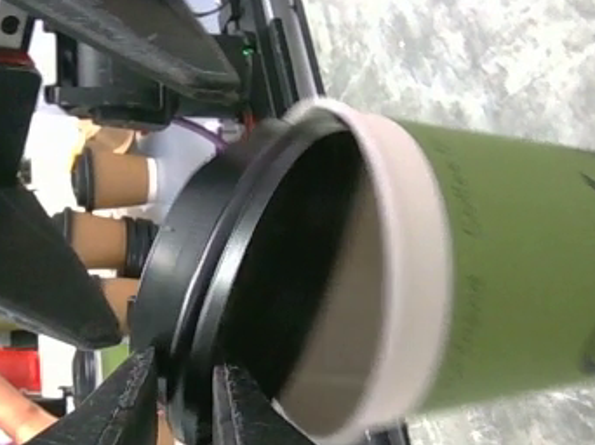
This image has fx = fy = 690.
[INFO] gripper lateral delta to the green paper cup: right by 65 millimeters
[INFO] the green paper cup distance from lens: 138 millimeters
